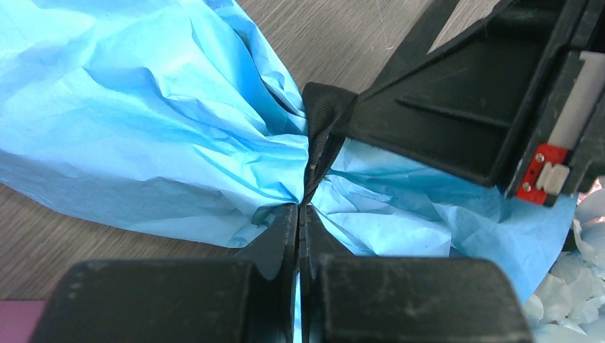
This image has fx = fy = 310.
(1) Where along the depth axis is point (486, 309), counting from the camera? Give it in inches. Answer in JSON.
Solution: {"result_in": 1.2}
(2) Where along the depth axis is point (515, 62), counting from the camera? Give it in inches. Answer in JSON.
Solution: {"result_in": 4.6}
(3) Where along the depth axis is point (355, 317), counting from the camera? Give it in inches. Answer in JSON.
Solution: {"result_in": 1.2}
